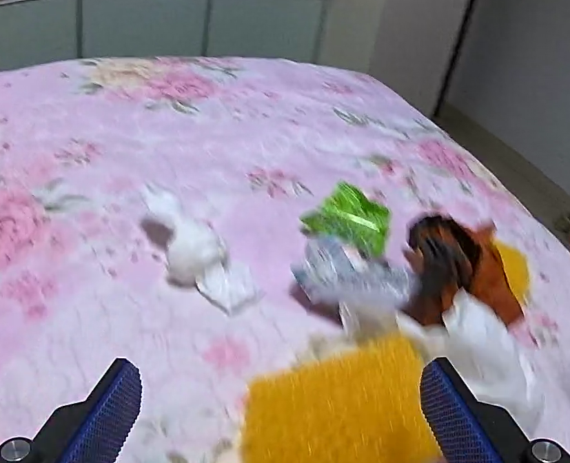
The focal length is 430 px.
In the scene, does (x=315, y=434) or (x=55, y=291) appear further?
(x=55, y=291)

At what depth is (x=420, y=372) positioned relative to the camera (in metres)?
0.142

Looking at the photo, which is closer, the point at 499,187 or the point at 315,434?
the point at 315,434

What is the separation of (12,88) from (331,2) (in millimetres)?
1079

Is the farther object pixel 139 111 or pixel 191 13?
pixel 191 13

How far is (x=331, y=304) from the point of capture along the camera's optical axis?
243mm

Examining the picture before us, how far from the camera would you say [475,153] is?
86.74 inches

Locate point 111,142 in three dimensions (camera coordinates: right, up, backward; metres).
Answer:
(-0.149, 0.078, -0.340)

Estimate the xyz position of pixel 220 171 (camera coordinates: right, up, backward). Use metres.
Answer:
(-0.051, 0.048, -0.333)

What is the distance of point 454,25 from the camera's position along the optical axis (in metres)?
1.123

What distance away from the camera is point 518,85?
80.66 inches

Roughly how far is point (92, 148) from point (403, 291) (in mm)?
272

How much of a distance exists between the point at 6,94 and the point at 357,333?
0.431 m

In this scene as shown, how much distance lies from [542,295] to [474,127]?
2435 millimetres

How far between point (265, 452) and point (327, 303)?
0.104 m

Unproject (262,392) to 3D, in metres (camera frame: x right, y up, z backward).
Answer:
(-0.009, -0.065, -0.163)

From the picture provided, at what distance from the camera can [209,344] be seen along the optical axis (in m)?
0.210

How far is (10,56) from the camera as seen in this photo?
894 mm

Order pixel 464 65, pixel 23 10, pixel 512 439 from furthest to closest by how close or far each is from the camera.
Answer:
1. pixel 464 65
2. pixel 23 10
3. pixel 512 439

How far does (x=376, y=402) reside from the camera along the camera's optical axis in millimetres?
140

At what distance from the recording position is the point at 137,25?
3.344 ft

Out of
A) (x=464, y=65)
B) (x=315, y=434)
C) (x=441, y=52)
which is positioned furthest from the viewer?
(x=464, y=65)

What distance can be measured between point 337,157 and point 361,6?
36.45 inches
